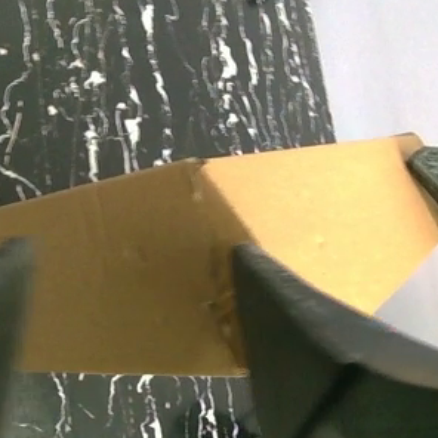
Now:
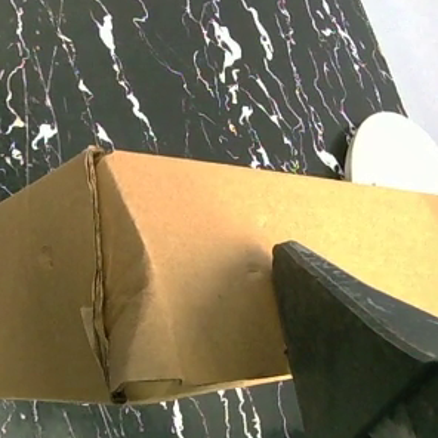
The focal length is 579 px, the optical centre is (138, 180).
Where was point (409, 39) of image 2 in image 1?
[349, 106]
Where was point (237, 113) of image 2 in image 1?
[226, 116]
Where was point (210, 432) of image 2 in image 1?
hidden
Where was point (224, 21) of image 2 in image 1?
[227, 42]
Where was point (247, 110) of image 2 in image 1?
[234, 117]
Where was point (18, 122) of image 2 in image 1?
[78, 62]
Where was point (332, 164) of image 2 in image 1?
hidden
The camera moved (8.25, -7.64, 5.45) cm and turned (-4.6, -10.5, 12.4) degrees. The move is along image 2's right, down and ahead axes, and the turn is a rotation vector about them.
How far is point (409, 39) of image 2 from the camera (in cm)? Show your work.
In image 1: (349, 106)
Lens distortion: small
Corrected for the turn = (349, 106) rotated by (4.6, 10.5, -12.4) degrees = (454, -11)
Parallax in y = -11 - 39 = -50 px
Pixels from centre = -11 - 180 = -191 px
Depth = (focal length · move down - pixels from centre · move ahead) / parallax = (579 · (-7.64) - (-191) · 5.45) / (-50) = (-4423.56 - (-1040.95)) / (-50) = -3382.61 / (-50) = 67.7 cm
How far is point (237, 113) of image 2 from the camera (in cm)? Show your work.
In image 1: (226, 116)
Lens distortion: small
Corrected for the turn = (226, 116) rotated by (4.6, 10.5, -12.4) degrees = (318, 34)
Parallax in x = 318 - 237 = 81 px
Pixels from centre = 318 - 138 = 180 px
Depth = (focal length · move right - pixels from centre · move ahead) / parallax = (579 · 8.25 - 180 · 5.45) / 81 = (4776.75 - 981) / 81 = 3795.75 / 81 = 46.9 cm
